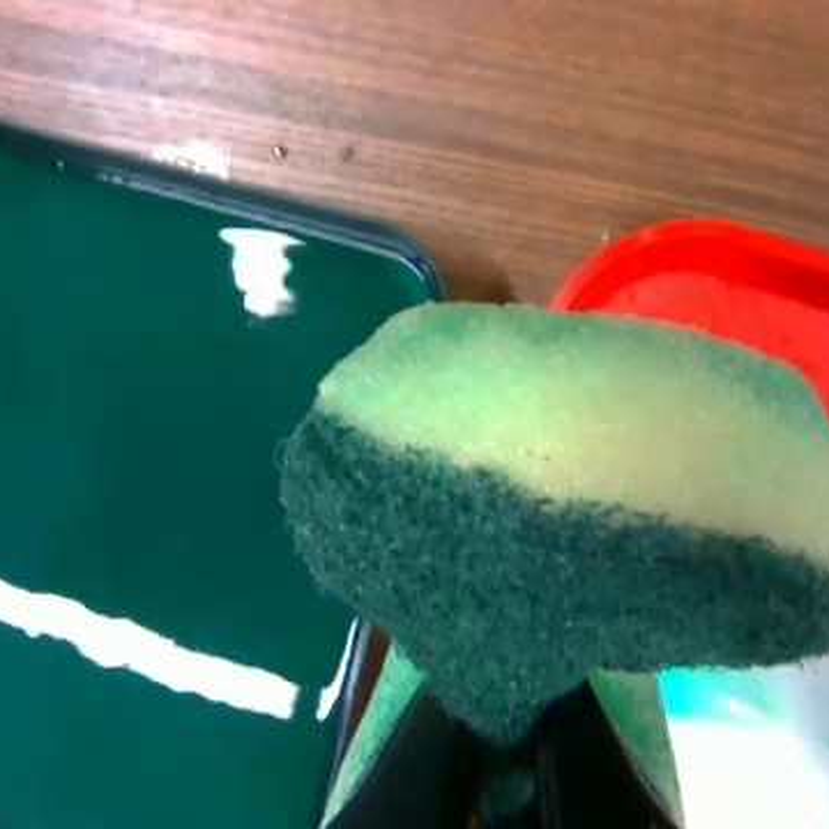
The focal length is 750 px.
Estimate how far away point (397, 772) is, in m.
0.067
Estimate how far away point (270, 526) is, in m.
0.250
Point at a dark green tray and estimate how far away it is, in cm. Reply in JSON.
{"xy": [65, 645], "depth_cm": 25.9}
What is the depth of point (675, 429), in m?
0.060
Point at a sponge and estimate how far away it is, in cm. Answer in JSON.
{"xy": [572, 507], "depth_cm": 5.4}
